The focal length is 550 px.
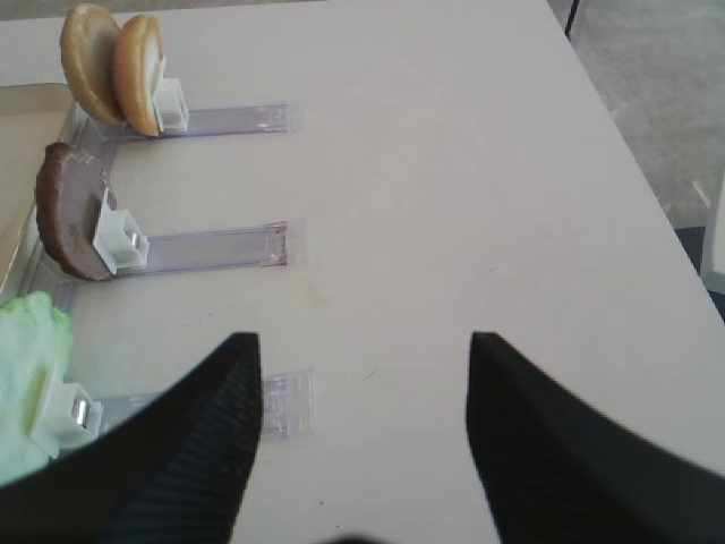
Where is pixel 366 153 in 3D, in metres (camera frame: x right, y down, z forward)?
(0.001, -0.081, 0.442)

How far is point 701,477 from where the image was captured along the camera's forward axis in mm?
65

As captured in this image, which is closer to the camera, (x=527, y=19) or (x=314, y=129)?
(x=314, y=129)

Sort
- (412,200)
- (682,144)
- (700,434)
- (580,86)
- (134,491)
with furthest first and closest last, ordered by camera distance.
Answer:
(682,144), (580,86), (412,200), (700,434), (134,491)

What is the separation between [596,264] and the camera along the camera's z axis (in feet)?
1.241

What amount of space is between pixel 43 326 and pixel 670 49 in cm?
215.5

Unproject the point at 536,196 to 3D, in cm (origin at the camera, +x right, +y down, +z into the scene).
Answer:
(12.8, -4.4, 41.5)

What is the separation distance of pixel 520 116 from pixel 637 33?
181.0cm

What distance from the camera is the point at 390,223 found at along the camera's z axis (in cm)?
39.5

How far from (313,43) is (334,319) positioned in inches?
12.37

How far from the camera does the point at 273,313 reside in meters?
0.346

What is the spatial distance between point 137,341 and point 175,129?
19.3 centimetres

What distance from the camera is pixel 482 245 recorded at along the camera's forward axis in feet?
1.263

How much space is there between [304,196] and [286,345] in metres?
0.125

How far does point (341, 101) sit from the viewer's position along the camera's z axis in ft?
1.587

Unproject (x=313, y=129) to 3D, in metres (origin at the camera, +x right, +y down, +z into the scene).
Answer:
(-0.044, -0.104, 0.460)

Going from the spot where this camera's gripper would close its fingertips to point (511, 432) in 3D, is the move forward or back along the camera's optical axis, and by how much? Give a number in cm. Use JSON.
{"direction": "back", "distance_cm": 2.8}

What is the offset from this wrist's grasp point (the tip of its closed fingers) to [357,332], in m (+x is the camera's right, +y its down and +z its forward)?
(-0.005, 0.023, 0.217)

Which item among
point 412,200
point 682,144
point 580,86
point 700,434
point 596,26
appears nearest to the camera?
point 700,434

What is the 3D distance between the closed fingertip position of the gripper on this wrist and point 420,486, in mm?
191

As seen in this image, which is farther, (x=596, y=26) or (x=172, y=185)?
(x=596, y=26)

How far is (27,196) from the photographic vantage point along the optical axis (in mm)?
399

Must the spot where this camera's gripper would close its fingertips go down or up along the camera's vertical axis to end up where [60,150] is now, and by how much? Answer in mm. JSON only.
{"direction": "up", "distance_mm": 85}

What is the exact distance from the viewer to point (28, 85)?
45.0cm

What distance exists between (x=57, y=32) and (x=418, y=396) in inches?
20.03

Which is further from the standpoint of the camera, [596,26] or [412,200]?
[596,26]

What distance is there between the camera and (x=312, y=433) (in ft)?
0.985
